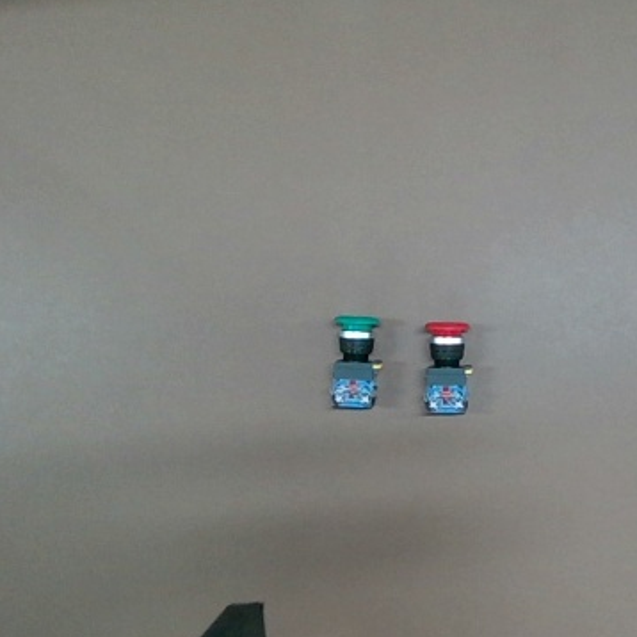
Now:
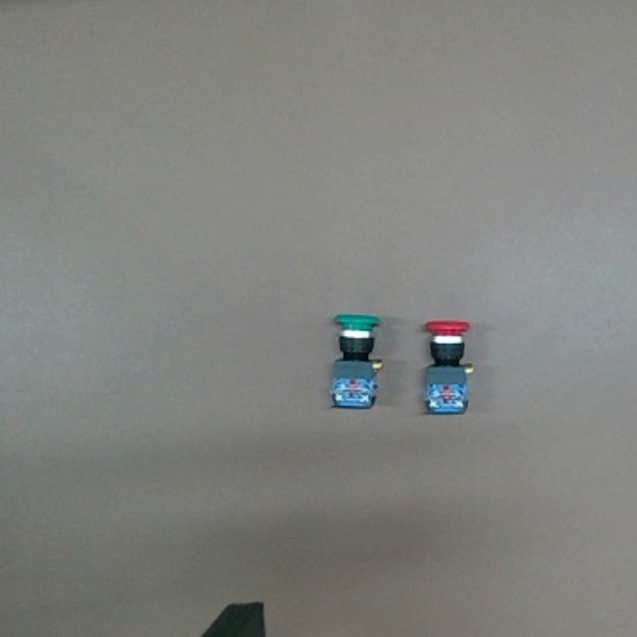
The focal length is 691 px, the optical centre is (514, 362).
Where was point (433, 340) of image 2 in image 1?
[433, 341]
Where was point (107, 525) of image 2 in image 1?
[107, 527]
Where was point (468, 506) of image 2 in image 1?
[468, 506]
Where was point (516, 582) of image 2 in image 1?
[516, 583]
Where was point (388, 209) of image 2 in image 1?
[388, 210]
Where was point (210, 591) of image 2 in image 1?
[210, 592]
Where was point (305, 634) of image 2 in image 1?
[305, 635]
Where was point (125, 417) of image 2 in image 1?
[125, 418]
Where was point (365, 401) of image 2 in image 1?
[365, 402]
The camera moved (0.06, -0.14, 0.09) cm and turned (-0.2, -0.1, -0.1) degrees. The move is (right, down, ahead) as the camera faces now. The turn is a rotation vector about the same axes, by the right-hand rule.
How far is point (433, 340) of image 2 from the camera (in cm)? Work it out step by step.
Match in image 1: (433, 341)
Lens distortion: small
With the camera's turn undone = (433, 341) rotated by (0.2, 0.1, 0.1) degrees = (434, 338)
Shift in y = 338 - 340 = -2 px, too small to triangulate
Estimated depth ≈ 58.7 cm
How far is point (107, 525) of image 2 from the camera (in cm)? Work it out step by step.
Match in image 1: (107, 527)
Lens distortion: small
With the camera's turn undone = (107, 527) rotated by (0.2, 0.1, 0.1) degrees = (109, 524)
Shift in x = 109 - 107 = 2 px, too small to triangulate
Estimated depth ≈ 60.2 cm
